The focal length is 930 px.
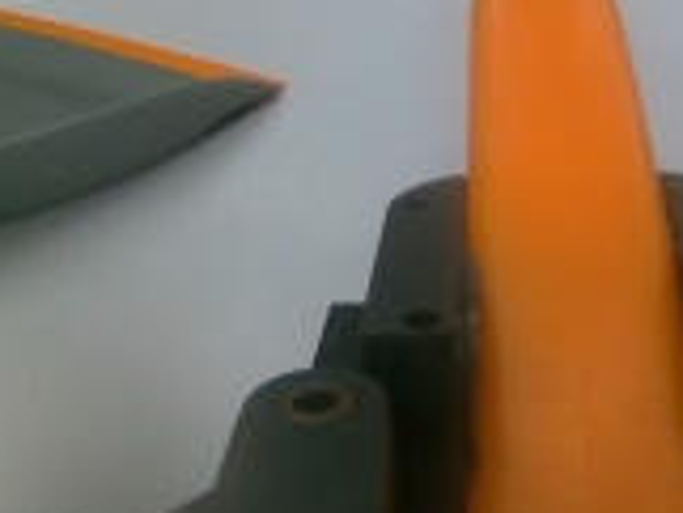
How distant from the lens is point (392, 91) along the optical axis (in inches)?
11.55

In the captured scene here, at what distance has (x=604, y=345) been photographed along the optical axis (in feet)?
0.270

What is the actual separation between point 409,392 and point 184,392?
0.440 feet

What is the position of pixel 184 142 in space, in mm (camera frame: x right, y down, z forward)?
(-45, -34, 280)

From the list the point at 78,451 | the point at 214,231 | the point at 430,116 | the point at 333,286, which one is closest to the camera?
the point at 78,451

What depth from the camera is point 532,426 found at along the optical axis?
0.081 meters

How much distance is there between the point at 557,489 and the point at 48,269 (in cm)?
19.4

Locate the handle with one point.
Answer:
[557,243]

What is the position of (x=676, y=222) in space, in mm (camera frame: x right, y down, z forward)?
(35, -3, 92)

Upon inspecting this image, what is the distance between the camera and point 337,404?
0.243 ft

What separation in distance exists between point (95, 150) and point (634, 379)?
20.5 cm

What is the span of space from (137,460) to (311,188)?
93 millimetres

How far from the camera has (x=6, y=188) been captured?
0.254 meters

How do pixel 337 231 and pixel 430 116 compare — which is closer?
pixel 337 231

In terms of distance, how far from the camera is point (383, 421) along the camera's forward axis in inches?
2.75

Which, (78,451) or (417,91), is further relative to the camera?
(417,91)

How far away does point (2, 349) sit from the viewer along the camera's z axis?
22.7cm

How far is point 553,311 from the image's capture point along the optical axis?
0.084 meters
